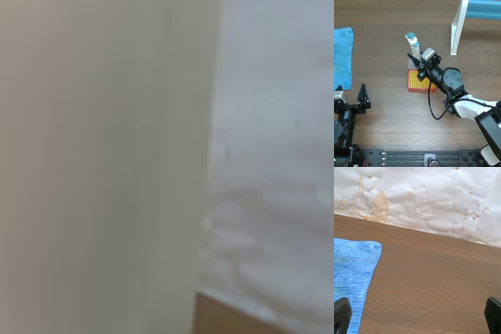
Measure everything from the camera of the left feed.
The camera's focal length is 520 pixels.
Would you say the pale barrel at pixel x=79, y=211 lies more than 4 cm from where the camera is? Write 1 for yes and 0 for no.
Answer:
1
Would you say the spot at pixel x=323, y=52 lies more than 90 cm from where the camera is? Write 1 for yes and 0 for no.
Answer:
0
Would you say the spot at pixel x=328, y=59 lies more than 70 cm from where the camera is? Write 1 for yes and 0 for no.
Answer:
0
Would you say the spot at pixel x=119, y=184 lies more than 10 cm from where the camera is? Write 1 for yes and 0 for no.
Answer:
0
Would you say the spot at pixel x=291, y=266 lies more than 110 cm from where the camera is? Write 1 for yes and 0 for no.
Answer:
0
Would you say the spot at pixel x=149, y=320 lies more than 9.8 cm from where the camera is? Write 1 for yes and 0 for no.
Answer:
0
